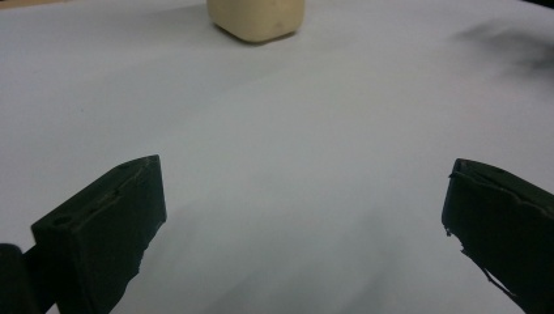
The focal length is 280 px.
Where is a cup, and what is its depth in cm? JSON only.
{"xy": [256, 17], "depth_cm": 26.1}
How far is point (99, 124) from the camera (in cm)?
18.7
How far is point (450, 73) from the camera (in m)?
0.278
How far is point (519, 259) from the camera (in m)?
0.065
